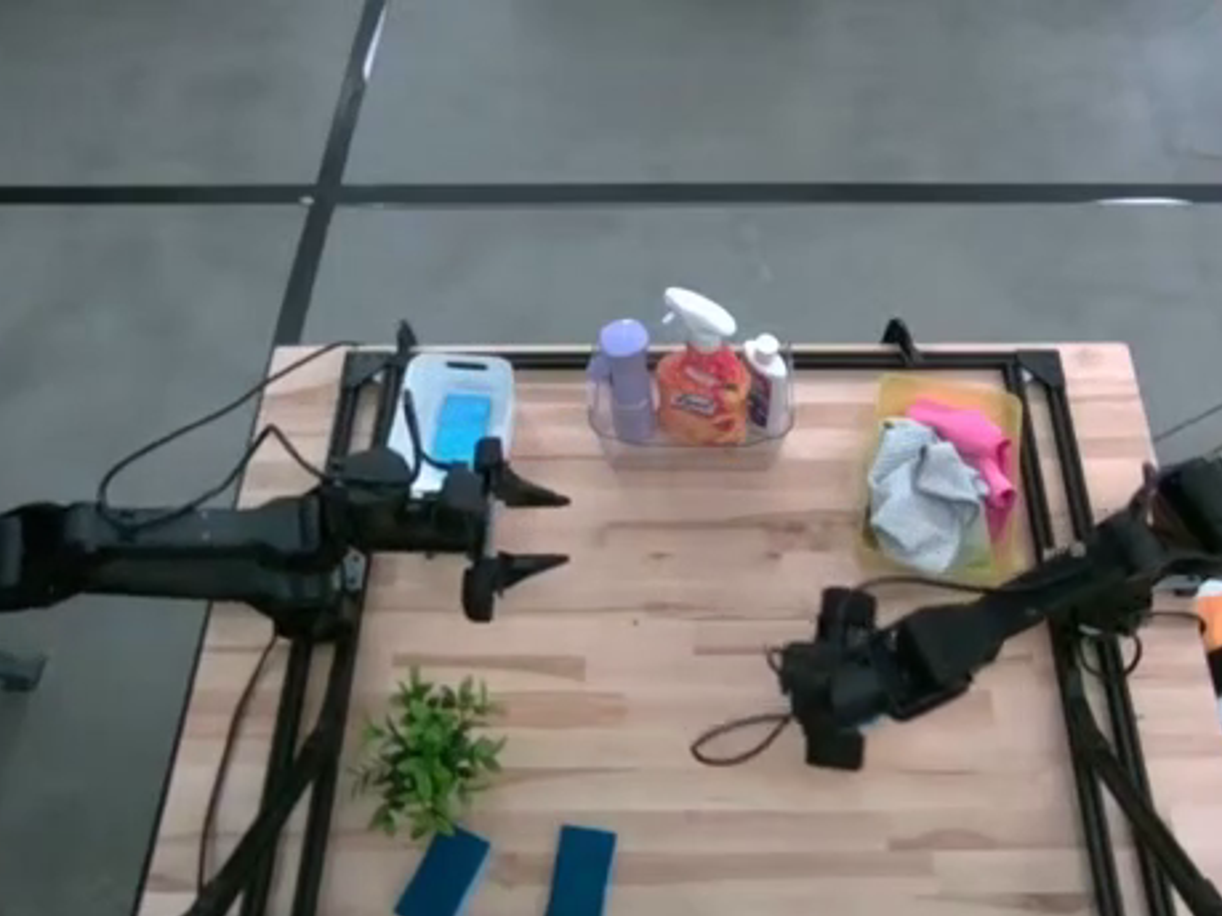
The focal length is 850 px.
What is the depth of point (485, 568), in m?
0.815
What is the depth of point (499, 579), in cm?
81.5
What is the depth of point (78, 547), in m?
0.718
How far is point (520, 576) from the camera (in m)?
0.859
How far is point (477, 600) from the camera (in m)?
0.800
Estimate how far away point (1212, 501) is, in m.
0.665
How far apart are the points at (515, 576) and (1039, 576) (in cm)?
49.0
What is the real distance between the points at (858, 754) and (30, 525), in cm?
80.7
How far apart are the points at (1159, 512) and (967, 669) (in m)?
0.213
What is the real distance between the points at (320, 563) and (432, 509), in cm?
11.5
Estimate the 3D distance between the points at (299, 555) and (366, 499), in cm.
10.9
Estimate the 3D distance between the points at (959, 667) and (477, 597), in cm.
43.7
